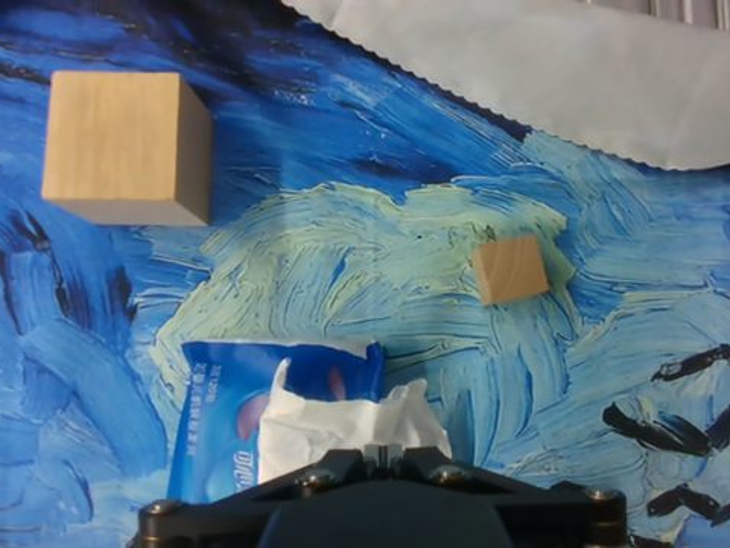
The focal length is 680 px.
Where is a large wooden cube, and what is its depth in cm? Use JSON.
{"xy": [128, 145], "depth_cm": 30.6}
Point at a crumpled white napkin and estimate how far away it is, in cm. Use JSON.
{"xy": [345, 430], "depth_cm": 29.0}
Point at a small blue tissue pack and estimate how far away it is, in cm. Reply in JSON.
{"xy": [216, 434], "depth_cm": 29.7}
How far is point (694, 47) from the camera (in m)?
0.371
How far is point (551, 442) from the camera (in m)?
0.348
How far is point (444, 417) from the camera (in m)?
0.347
